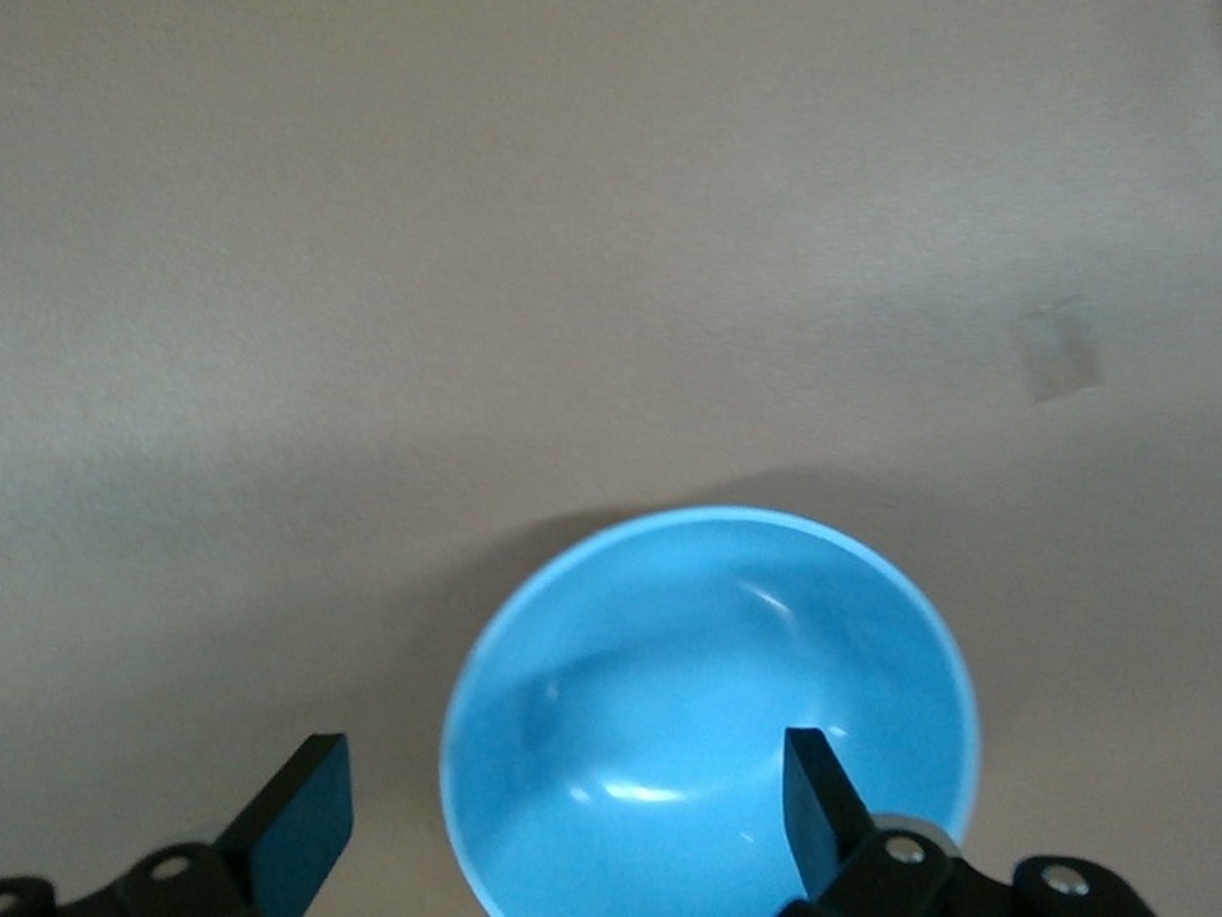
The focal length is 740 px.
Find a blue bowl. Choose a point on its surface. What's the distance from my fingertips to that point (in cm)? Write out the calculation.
Where the fingertips would meet: at (570, 746), depth ≈ 16.4 cm
Blue bowl: at (631, 692), depth ≈ 22.2 cm
Forward = object depth - fingertip depth = 22.2 - 16.4 = 5.8 cm
Right of the fingertips ≈ 1.5 cm
Down from the fingertips ≈ 0.6 cm
Distance = sqrt(forward^2 + right^2 + down^2) = sqrt(5.8^2 + 1.5^2 + 0.6^2) = 6.0 cm
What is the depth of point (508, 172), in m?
0.21
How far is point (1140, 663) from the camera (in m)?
0.24
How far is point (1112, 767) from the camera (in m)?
0.25
